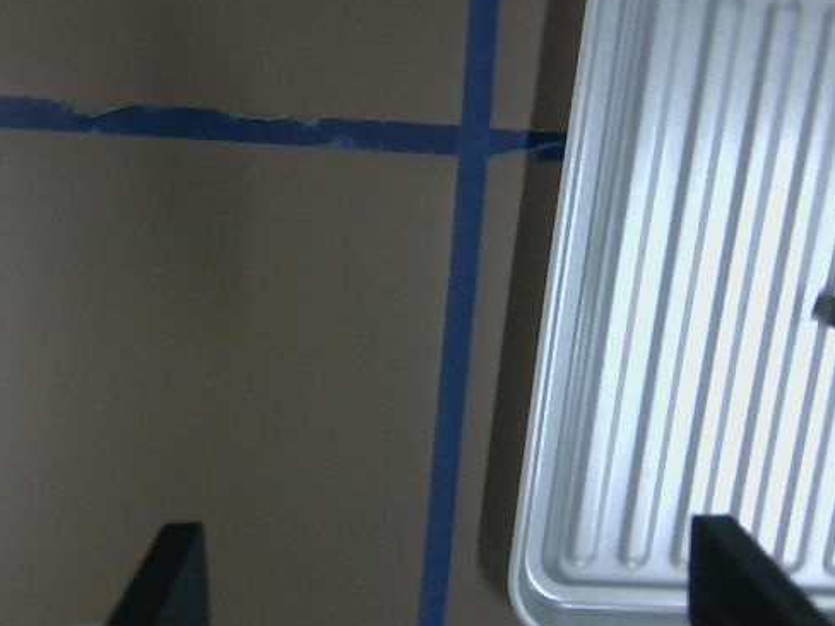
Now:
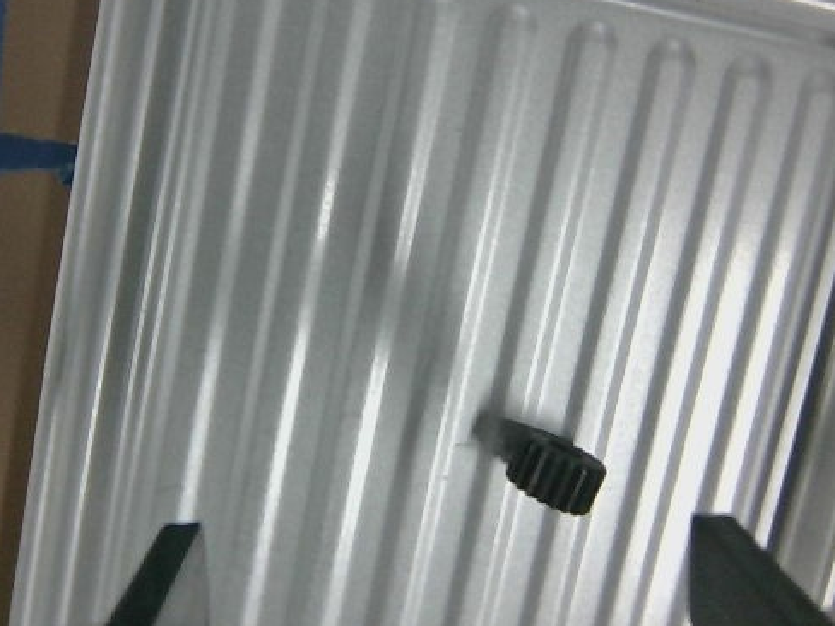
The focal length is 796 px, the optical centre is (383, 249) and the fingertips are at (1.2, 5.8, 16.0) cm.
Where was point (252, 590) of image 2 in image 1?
[667, 426]
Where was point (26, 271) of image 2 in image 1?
[511, 222]
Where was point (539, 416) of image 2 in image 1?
out of view
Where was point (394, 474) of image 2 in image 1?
[760, 339]
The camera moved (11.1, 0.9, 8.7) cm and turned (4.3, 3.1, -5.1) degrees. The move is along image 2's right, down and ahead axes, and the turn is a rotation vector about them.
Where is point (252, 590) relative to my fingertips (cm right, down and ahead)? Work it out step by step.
Same point in image 1: (667, 426)
Lens distortion: small
Corrected for the turn = (667, 426) rotated by (-4.3, -3.1, 5.1) degrees = (605, 509)
Disparity in x = 605 - 252 = 353 px
Pixels from centre = 605 - 383 = 222 px
Depth = (focal length * move right - pixels from centre * move ahead) / disparity = (796 * 11.1 - 222 * 8.7) / 353 = (8835.6 - 1931.4) / 353 = 6904.2 / 353 = 19.6 cm
Right of the camera = (x - centre x) * depth / focal length = (252 - 383) * 19.6 / 796 = -3.2 cm
Down from the camera = (y - centre y) * depth / focal length = (590 - 249) * 19.6 / 796 = 8.4 cm
Offset = (right, down, depth) - fingertips = (-3.2, 8.4, 19.6) - (1.2, 5.8, 16.0) = (-4.4, 2.6, 3.6) cm
Would closing now pinch that exact spot? no
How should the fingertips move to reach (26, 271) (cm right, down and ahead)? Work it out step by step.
Same point in image 1: (511, 222)
Lens distortion: small
Corrected for the turn = (511, 222) rotated by (-4.3, -3.1, 5.1) degrees = (467, 291)
Disparity in x = 467 - 26 = 441 px
Pixels from centre = 467 - 383 = 84 px
Depth = (focal length * move right - pixels from centre * move ahead) / disparity = (796 * 11.1 - 84 * 8.7) / 441 = (8835.6 - 730.8) / 441 = 8104.8 / 441 = 18.4 cm
Right of the camera = (x - centre x) * depth / focal length = (26 - 383) * 18.4 / 796 = -8.3 cm
Down from the camera = (y - centre y) * depth / focal length = (271 - 249) * 18.4 / 796 = 0.5 cm
Offset = (right, down, depth) - fingertips = (-8.3, 0.5, 18.4) - (1.2, 5.8, 16.0) = (-9.5, -5.3, 2.4) cm
Would closing now pinch that exact spot? no
